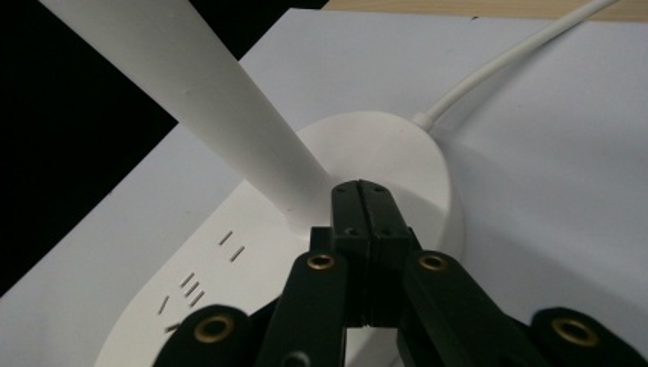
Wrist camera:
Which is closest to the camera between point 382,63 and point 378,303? Point 378,303
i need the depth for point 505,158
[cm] 14cm
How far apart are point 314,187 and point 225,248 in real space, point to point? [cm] 6cm
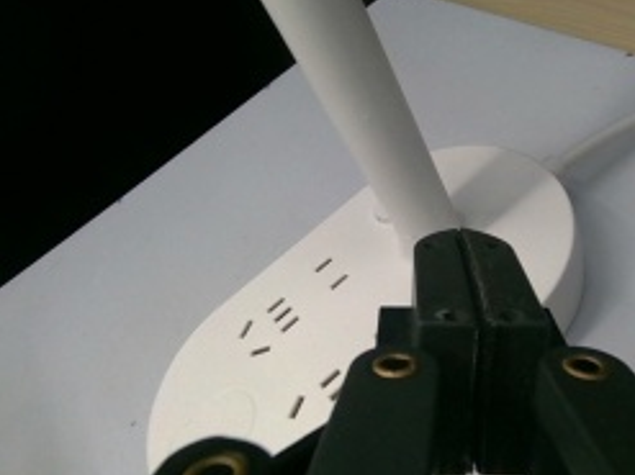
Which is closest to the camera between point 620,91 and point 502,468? Point 502,468
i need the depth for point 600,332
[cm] 19cm
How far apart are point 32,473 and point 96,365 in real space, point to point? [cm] 5cm
